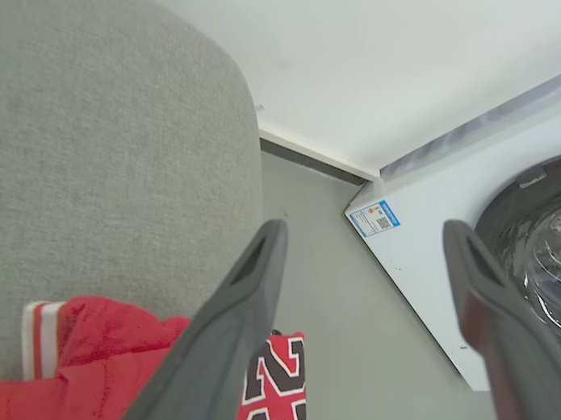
For the spot at (158, 293) and the spot at (501, 88), which is farther from the camera? The spot at (501, 88) is the farther one.
For the spot at (106, 97) and the spot at (493, 339), which is farther from the camera? The spot at (106, 97) is the farther one.
For the spot at (48, 230) and the spot at (521, 228), which is farther from the camera? The spot at (521, 228) is the farther one.
What is the distance between the camera and the spot at (147, 202)? I need it in millimeters. 281 mm from the camera.
Let me check the distance from the spot at (106, 97) to the spot at (501, 88). I need it in millimeters. 584 mm or so.
Please determine how far apart the spot at (521, 228) and the spot at (147, 202) are. I need it in millimeters. It's about 566 mm.
